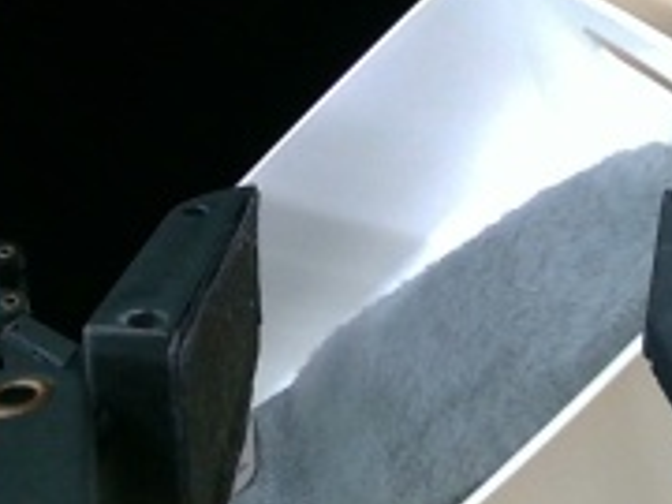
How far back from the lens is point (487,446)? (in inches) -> around 10 inches
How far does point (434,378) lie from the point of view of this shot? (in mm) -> around 264 millimeters
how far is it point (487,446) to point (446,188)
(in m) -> around 0.16 meters
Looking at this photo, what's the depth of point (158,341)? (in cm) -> around 7 centimeters
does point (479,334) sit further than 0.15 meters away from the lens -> yes
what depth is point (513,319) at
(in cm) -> around 26 centimeters
